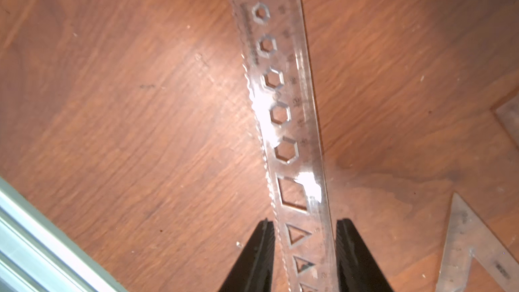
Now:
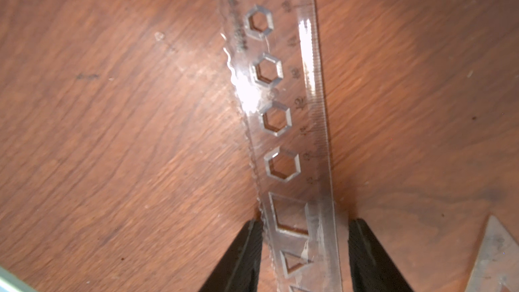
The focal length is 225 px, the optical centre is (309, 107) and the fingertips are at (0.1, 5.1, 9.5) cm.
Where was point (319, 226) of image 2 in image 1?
[315, 203]
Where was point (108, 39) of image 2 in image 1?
[163, 60]
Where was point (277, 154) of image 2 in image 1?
[280, 142]
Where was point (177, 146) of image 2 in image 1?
[206, 137]
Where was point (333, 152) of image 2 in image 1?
[323, 140]
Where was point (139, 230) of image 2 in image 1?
[175, 206]
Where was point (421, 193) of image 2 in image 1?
[394, 174]
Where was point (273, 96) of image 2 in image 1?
[277, 97]
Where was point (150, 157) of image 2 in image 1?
[187, 146]
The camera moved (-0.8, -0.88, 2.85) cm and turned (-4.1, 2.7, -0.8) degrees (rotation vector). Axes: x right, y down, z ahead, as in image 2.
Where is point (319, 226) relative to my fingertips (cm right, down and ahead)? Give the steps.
Same point in image 1: (315, 203)
Lens distortion: small
With the camera's turn undone = (315, 203) rotated by (4.1, -2.7, 0.8) degrees = (303, 184)
Parallax in y = 184 - 226 = -42 px
Pixels from centre = 184 - 107 = 77 px
Depth = (focal length * move down - pixels from centre * move ahead) / parallax = (225 * (-0.88) - 77 * 2.85) / (-42) = (-198 - 219.45) / (-42) = -417.45 / (-42) = 9.9 cm
Right of the camera ≈ 0.4 cm
Down from the camera ≈ 4.9 cm
From the fingertips = (right, down, depth) - fingertips = (0.4, 4.9, 9.9) - (0.1, 5.1, 9.5) = (0.3, -0.2, 0.4) cm
Between the fingers? yes
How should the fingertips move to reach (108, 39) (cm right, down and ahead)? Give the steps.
Same point in image 1: (163, 60)
Lens distortion: small
With the camera's turn undone = (163, 60) rotated by (4.1, -2.7, 0.8) degrees = (145, 39)
Parallax in x = 145 - 108 = 37 px
Pixels from centre = 145 - 309 = -164 px
Depth = (focal length * move right - pixels from centre * move ahead) / parallax = (225 * (-0.8) - (-164) * 2.85) / 37 = (-180 - (-467.4)) / 37 = 287.4 / 37 = 7.8 cm
Right of the camera = (x - centre x) * depth / focal length = (108 - 309) * 7.8 / 225 = -7.0 cm
Down from the camera = (y - centre y) * depth / focal length = (39 - 107) * 7.8 / 225 = -2.4 cm
From the fingertips = (right, down, depth) - fingertips = (-7.0, -2.4, 7.8) - (0.1, 5.1, 9.5) = (-7.1, -7.5, -1.7) cm
Between the fingers? no
